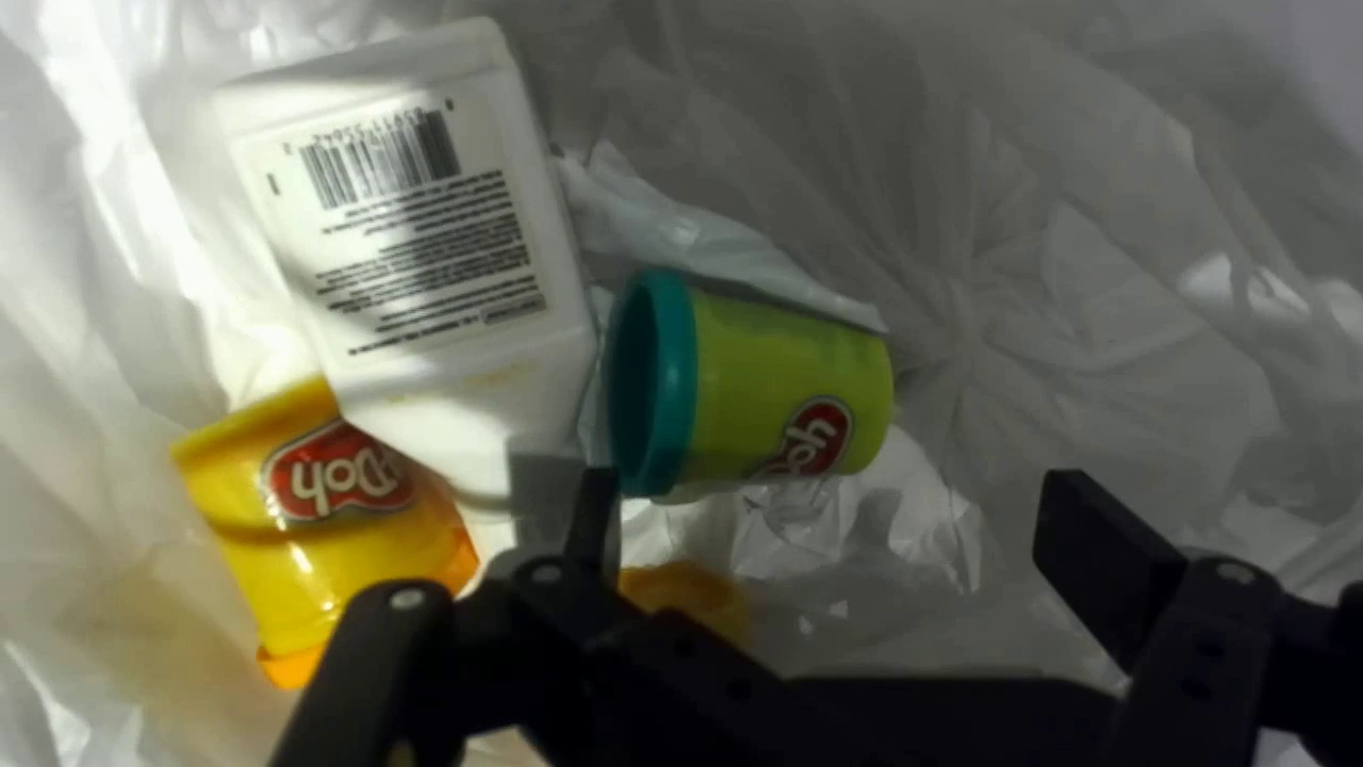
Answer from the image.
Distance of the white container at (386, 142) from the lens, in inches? 6
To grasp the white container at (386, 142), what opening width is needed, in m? 0.05
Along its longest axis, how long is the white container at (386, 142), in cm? 9
